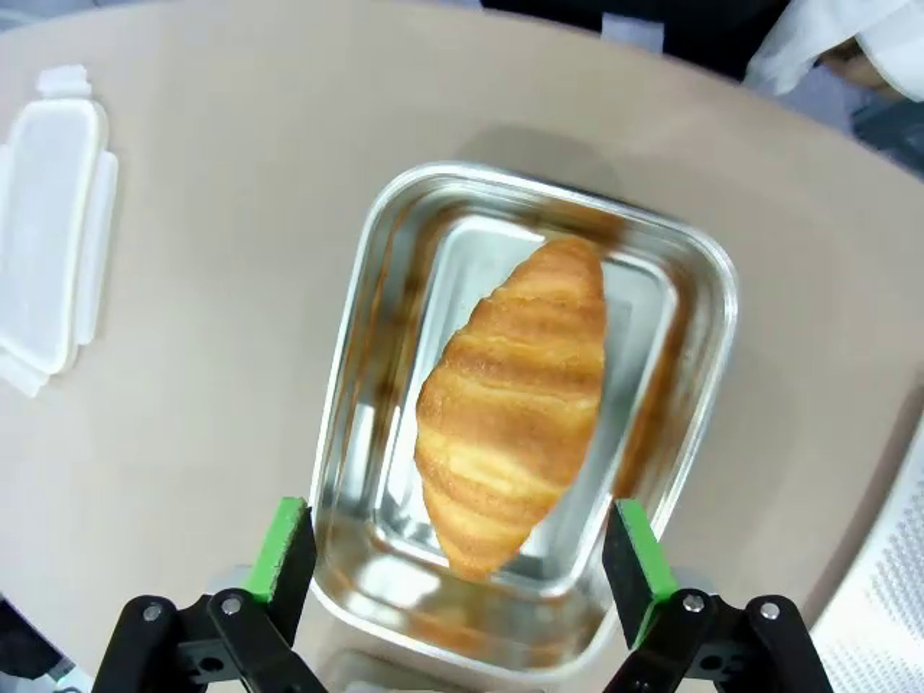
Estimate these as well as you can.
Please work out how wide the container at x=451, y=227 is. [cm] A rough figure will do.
12 cm
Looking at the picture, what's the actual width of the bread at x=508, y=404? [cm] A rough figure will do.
6 cm
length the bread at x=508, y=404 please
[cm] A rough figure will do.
11 cm
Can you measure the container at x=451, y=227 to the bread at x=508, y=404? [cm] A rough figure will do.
8 cm
